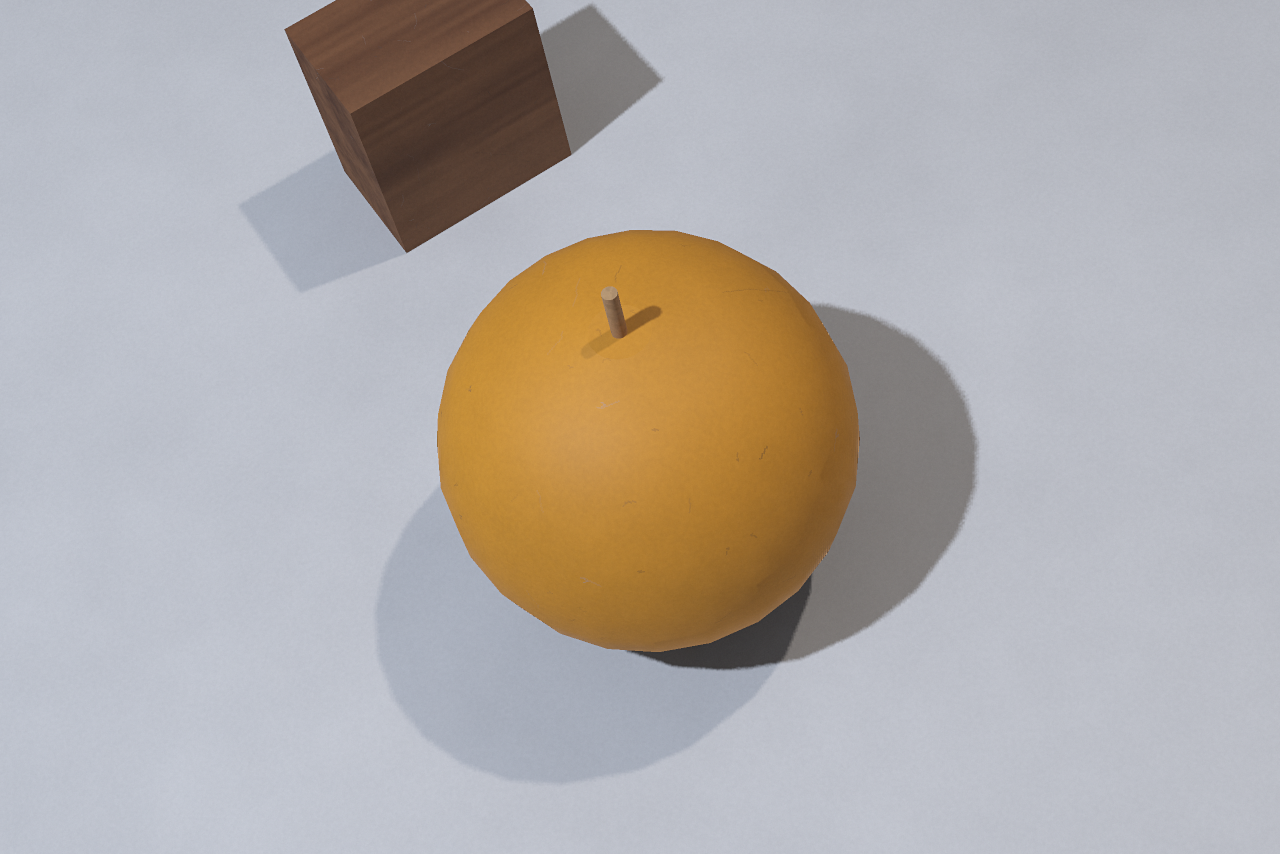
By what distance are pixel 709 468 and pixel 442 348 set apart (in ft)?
0.338

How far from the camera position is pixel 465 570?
1.151ft

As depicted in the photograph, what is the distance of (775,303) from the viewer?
0.304 meters

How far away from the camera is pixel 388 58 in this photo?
0.360 metres

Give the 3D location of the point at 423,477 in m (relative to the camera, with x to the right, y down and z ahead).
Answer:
(-0.040, 0.009, 0.362)

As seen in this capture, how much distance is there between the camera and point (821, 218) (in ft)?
1.250

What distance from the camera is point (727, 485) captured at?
0.952 ft

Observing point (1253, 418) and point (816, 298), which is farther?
point (816, 298)

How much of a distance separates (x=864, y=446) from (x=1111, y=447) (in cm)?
4.4

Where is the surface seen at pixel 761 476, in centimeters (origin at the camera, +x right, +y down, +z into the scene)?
(1.8, 0.7, 29.2)

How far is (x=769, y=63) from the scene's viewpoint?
0.404 metres

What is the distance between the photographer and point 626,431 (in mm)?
289

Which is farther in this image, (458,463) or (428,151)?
(428,151)

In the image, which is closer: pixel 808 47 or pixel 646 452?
pixel 646 452

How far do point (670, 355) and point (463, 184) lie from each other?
0.355ft

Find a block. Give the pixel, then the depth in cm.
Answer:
(432,104), 36.5 cm

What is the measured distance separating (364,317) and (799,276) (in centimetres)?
8.6

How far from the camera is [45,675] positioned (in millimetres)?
352
